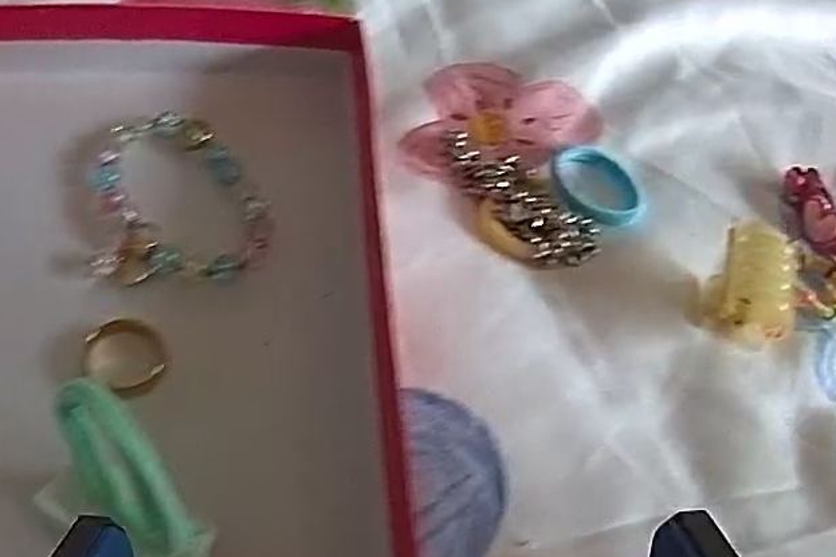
Query: Looking at the bead charm @ <136, 257>, how wide is it, in centimeters?
Result: Maybe 5.3 centimeters.
Query: Report the depth value at the bead charm @ <136, 257>. (Unit: centimeters)
Result: 23.6 centimeters from the camera.
